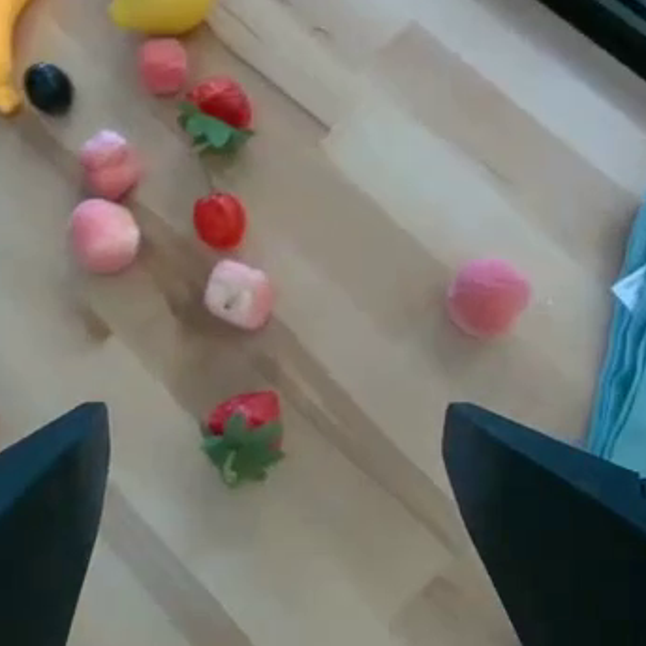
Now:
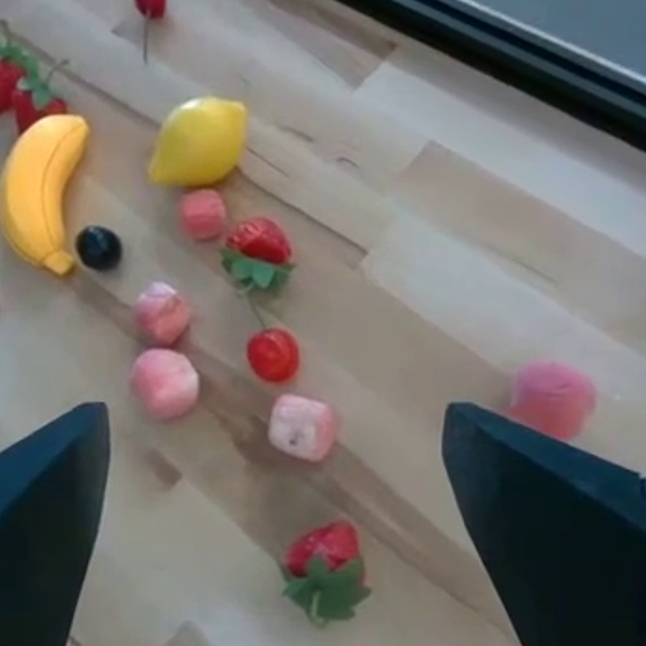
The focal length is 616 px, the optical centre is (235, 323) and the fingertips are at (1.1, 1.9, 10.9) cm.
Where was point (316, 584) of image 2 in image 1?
[232, 444]
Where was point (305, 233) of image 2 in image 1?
[268, 101]
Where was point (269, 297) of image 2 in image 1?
[224, 164]
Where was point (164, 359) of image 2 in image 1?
[105, 211]
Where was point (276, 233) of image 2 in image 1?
[239, 96]
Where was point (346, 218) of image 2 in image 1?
[313, 91]
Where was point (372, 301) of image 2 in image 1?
[328, 179]
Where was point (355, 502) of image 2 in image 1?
[281, 372]
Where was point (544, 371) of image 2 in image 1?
[484, 268]
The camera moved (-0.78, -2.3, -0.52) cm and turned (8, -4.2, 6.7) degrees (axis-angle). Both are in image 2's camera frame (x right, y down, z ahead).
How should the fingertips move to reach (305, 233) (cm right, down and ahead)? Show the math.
In image 1: (268, 101)
Lens distortion: small
Without the rotation = (268, 101) rotated by (-8, 4.2, -6.7) degrees = (291, 188)
Parallax in y = 188 - 233 = -45 px
Pixels from centre = 188 - 323 = -135 px
Depth = (focal length * move down - pixels from centre * move ahead) / parallax = (616 * (-2.3) - (-135) * (-0.52)) / (-45) = (-1416.8 - 70.2) / (-45) = -1487 / (-45) = 33.0 cm
Right of the camera = (x - centre x) * depth / focal length = (305 - 235) * 33.0 / 616 = 3.8 cm
Down from the camera = (y - centre y) * depth / focal length = (233 - 323) * 33.0 / 616 = -4.8 cm
From the fingertips = (right, down, depth) - fingertips = (3.8, -4.8, 33.0) - (1.1, 1.9, 10.9) = (2.7, -6.7, 22.1) cm
Between the fingers? no
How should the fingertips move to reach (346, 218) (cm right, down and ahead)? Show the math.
In image 1: (313, 91)
Lens distortion: small
Without the rotation = (313, 91) rotated by (-8, 4.2, -6.7) degrees = (333, 173)
Parallax in y = 173 - 218 = -45 px
Pixels from centre = 173 - 323 = -150 px
Depth = (focal length * move down - pixels from centre * move ahead) / parallax = (616 * (-2.3) - (-150) * (-0.52)) / (-45) = (-1416.8 - 78) / (-45) = -1494.8 / (-45) = 33.2 cm
Right of the camera = (x - centre x) * depth / focal length = (346 - 235) * 33.2 / 616 = 6.0 cm
Down from the camera = (y - centre y) * depth / focal length = (218 - 323) * 33.2 / 616 = -5.7 cm
From the fingertips = (right, down, depth) - fingertips = (6.0, -5.7, 33.2) - (1.1, 1.9, 10.9) = (4.9, -7.6, 22.3) cm
Between the fingers? no
